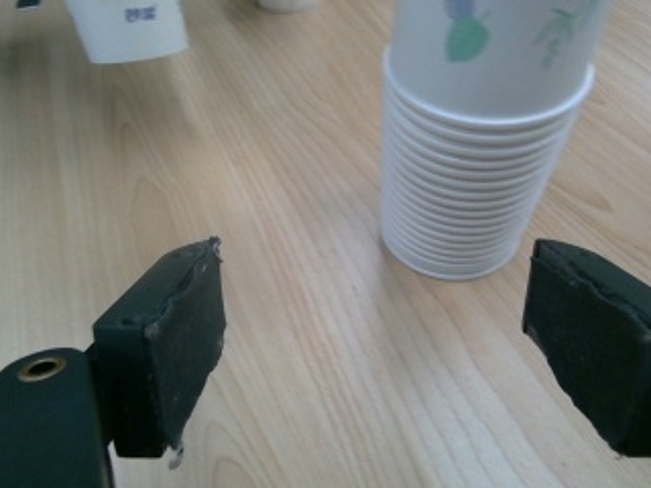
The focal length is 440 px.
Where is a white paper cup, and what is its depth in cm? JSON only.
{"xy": [131, 31], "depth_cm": 21.8}
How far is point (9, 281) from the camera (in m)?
0.23
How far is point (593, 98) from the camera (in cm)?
28.7
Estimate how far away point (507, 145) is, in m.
0.15
